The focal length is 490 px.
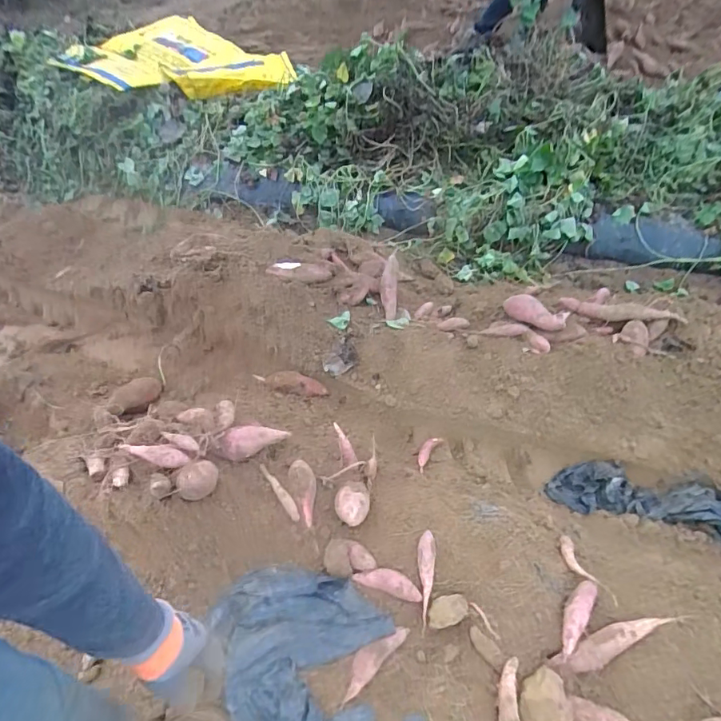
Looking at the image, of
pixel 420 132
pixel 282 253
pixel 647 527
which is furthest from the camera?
pixel 420 132

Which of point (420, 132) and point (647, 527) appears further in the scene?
point (420, 132)

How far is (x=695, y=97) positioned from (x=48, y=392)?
291.7cm

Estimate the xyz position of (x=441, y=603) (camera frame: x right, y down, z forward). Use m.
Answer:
(0.180, 0.539, 1.081)

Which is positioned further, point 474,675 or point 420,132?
point 420,132

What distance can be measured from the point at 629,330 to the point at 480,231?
0.880 m

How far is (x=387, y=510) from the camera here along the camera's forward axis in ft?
4.108

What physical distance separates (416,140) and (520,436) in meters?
1.492

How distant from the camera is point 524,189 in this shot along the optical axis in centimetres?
203.3

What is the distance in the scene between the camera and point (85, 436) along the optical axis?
55.07 inches

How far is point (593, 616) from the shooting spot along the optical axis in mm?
1114

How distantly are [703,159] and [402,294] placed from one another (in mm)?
1414

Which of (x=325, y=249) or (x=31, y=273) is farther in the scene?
(x=31, y=273)

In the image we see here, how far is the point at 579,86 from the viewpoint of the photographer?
6.864 ft

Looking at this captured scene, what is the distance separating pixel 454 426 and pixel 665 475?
59.6 cm

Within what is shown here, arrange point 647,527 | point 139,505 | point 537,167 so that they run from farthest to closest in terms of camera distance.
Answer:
1. point 537,167
2. point 647,527
3. point 139,505

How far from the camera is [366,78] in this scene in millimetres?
2172

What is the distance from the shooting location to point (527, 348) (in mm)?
1536

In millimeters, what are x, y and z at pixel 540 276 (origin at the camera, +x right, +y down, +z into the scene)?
(805, -373, 2172)

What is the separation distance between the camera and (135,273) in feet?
6.084

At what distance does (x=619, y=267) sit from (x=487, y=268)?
21.48 inches

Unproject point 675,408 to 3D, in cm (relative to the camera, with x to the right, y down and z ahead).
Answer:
(90.5, 13.6, 139.5)

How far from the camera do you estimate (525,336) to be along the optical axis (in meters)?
1.562
